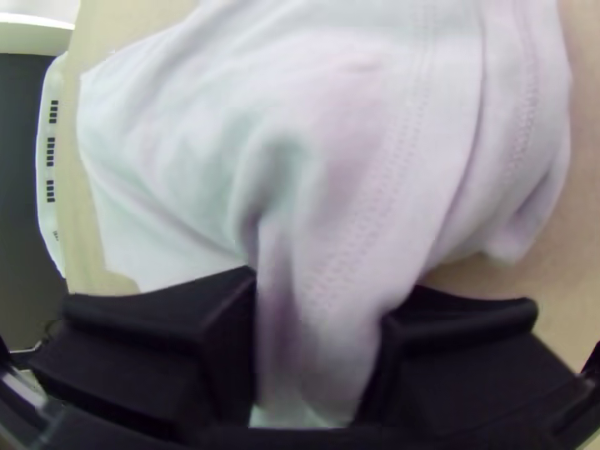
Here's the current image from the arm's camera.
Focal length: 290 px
In camera coordinates, the spot at [157, 25] has a depth of 17.7 centimetres.
The distance from the camera to the spot at [97, 289] is 35.1 centimetres.
Of the spot at [486, 332] and the spot at [146, 17], the one farther from the camera is the spot at [146, 17].
The camera is separated from the spot at [462, 332] by 4.1 centimetres.
